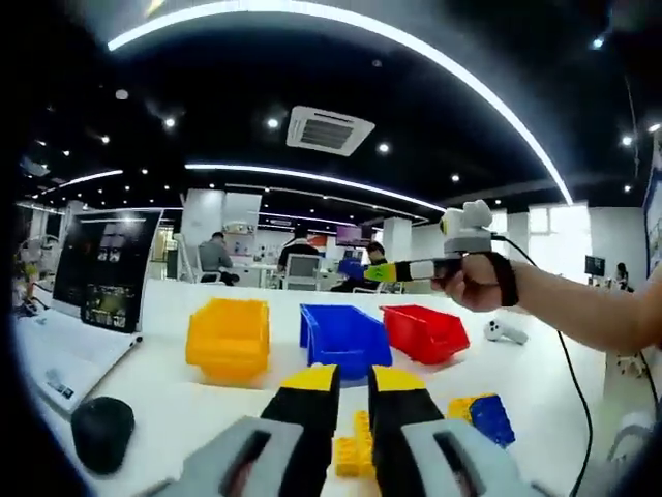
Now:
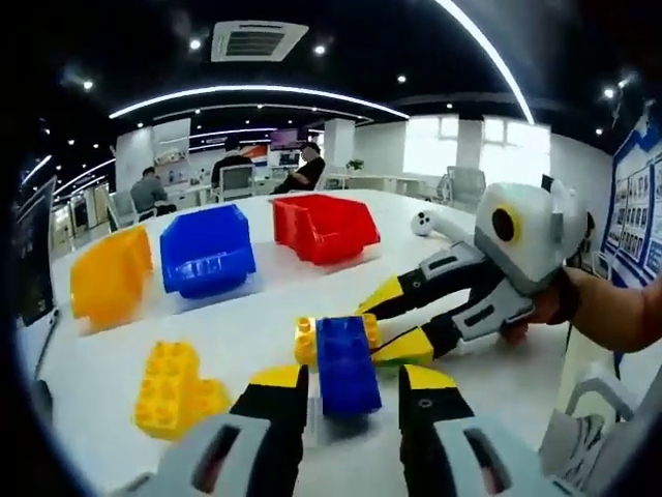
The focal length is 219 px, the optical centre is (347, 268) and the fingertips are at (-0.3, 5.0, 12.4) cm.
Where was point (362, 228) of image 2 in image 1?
[458, 337]
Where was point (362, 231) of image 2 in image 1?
[458, 340]
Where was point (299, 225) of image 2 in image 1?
[413, 332]
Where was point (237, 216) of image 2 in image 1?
[370, 320]
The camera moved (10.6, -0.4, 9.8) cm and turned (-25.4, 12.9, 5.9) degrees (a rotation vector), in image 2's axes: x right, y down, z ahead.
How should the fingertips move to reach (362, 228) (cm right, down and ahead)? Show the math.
Match in image 1: (458, 337)
Lens distortion: too large to triangulate
Depth: about 34.5 cm
Right of the camera = (x - centre x) * depth / focal length = (362 - 347) * 34.5 / 219 = 2.4 cm
Down from the camera = (y - centre y) * depth / focal length = (228 - 268) * 34.5 / 219 = -6.3 cm
Offset = (right, down, depth) - fingertips = (2.4, -6.3, 34.5) - (-0.3, 5.0, 12.4) = (2.7, -11.3, 22.1) cm
Would closing now pinch that exact spot? no
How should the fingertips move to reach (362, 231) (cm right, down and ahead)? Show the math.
Match in image 1: (458, 340)
Lens distortion: too large to triangulate
Depth: about 32.2 cm
Right of the camera = (x - centre x) * depth / focal length = (362 - 347) * 32.2 / 219 = 2.2 cm
Down from the camera = (y - centre y) * depth / focal length = (231 - 268) * 32.2 / 219 = -5.4 cm
Offset = (right, down, depth) - fingertips = (2.2, -5.4, 32.2) - (-0.3, 5.0, 12.4) = (2.5, -10.4, 19.8) cm
Would closing now pinch that exact spot? no
